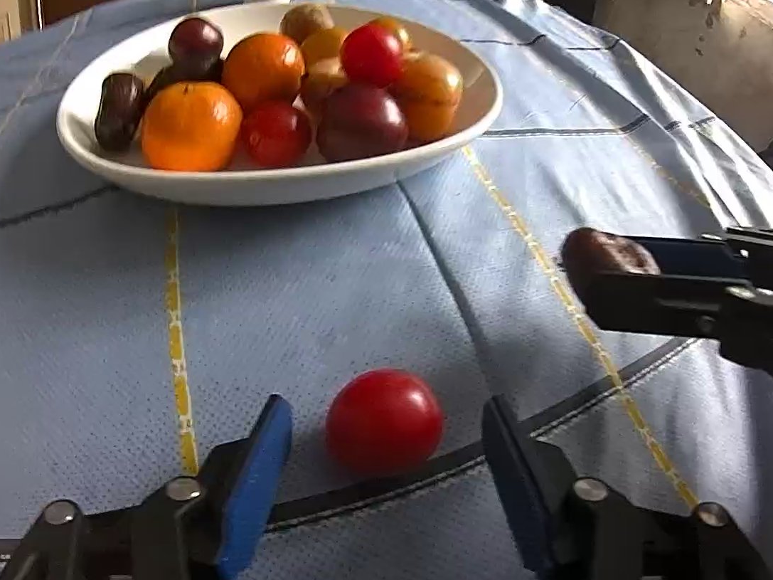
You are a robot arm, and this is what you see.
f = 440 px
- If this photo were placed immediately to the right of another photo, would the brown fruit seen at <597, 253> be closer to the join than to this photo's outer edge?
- no
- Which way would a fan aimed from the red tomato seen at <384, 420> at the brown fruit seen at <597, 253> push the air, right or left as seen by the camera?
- right
